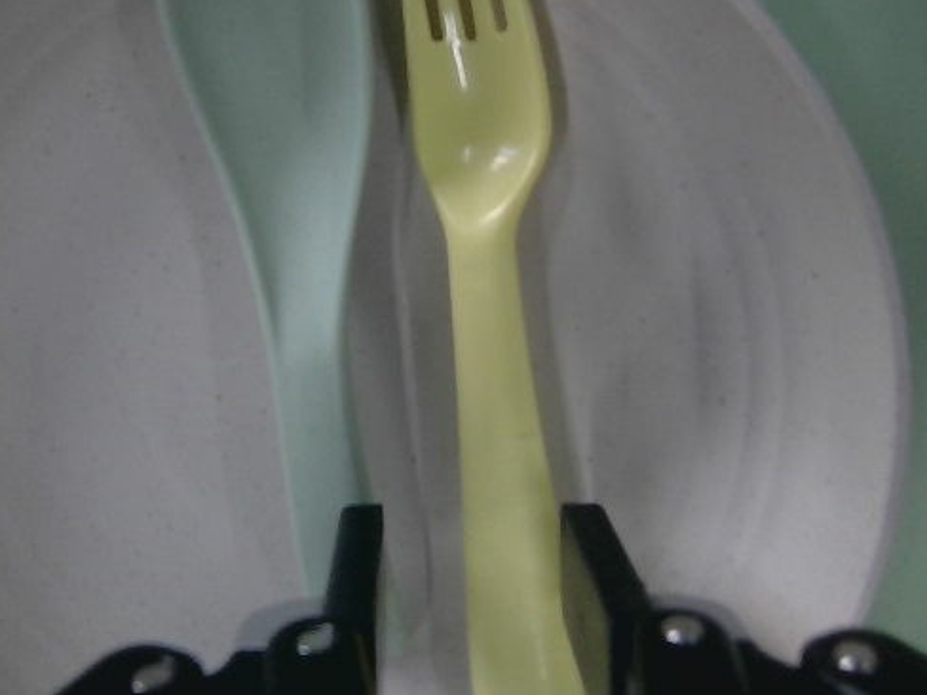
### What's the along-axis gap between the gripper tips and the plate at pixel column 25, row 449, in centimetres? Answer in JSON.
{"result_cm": 2.0}

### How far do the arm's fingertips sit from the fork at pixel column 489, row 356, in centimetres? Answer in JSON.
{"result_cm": 3.8}

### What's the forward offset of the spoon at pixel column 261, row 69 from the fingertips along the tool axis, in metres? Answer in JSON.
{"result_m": 0.008}

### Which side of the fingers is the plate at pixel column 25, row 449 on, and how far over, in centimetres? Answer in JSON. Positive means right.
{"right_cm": -9.0}

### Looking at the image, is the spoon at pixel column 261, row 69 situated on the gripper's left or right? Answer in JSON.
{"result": "left"}

